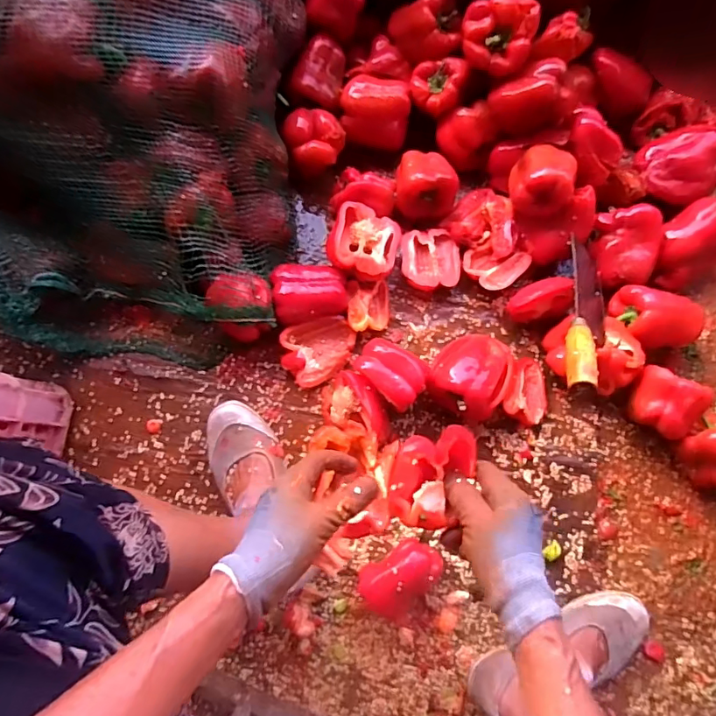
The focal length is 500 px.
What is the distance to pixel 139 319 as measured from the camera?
2.287 feet

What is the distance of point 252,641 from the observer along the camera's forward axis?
2.044 ft

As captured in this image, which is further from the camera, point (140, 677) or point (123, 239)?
point (123, 239)

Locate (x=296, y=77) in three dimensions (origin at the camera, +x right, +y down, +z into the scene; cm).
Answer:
(-8.8, -39.8, 70.2)

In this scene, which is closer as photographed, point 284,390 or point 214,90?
point 214,90

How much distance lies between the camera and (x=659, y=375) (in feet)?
2.120

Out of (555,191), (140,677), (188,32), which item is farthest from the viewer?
(555,191)

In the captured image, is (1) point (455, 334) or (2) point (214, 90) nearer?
(2) point (214, 90)

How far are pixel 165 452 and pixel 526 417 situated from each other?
19.06 inches

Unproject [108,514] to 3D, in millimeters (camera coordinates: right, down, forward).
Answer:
(-184, 115, 366)

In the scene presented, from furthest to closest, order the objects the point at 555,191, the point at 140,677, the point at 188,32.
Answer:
the point at 555,191, the point at 188,32, the point at 140,677

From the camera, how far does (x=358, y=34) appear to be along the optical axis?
2.554 ft

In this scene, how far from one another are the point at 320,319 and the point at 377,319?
82mm

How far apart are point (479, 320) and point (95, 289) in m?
0.528

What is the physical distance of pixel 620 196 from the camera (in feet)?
2.356

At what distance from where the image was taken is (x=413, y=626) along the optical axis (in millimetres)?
629

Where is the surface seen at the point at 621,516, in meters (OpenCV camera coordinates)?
(0.358, 0.216, 0.671)

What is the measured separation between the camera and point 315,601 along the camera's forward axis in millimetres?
633

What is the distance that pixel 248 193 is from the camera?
2.105ft

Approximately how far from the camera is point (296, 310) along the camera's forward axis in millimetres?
653

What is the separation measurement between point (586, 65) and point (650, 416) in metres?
0.513

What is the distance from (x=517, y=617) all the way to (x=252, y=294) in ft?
1.498

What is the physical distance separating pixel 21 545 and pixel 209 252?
15.00 inches
